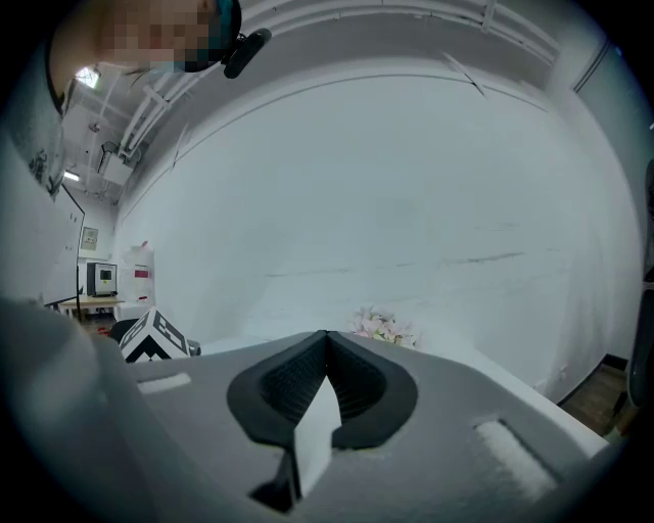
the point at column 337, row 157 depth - 546 millimeters
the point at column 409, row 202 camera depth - 468 millimeters
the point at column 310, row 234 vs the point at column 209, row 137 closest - The point at column 310, row 234
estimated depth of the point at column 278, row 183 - 600 millimeters
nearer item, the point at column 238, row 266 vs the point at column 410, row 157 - The point at column 410, row 157
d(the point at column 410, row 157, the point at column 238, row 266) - 813 millimeters
